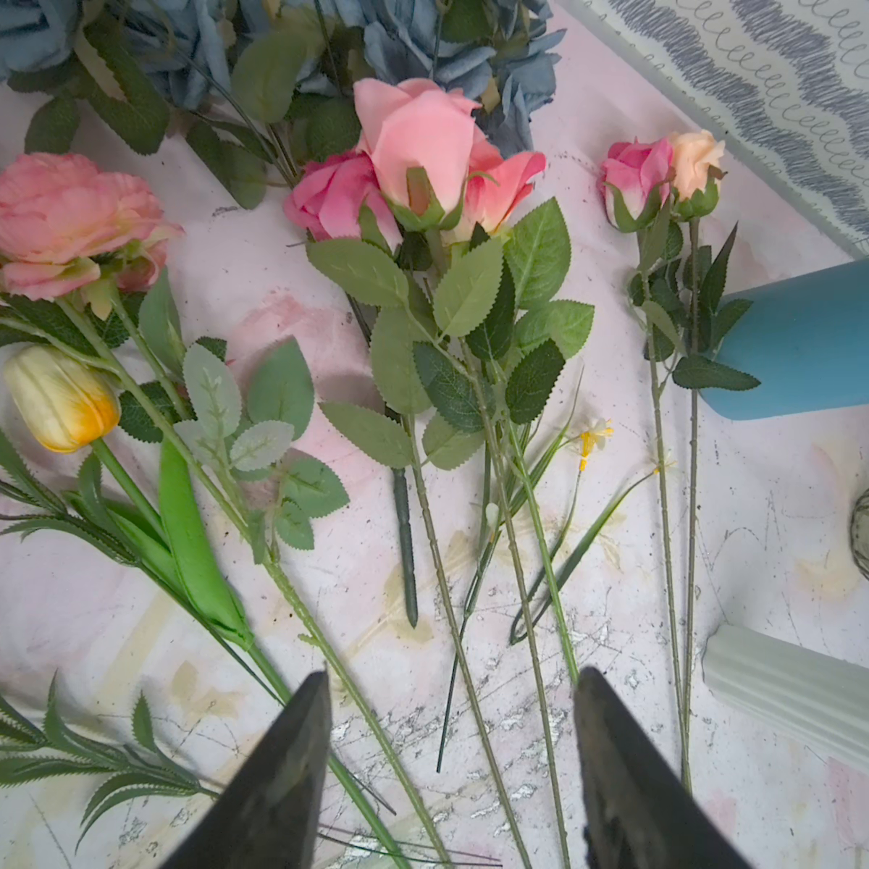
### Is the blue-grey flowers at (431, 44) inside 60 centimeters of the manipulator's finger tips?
Yes.

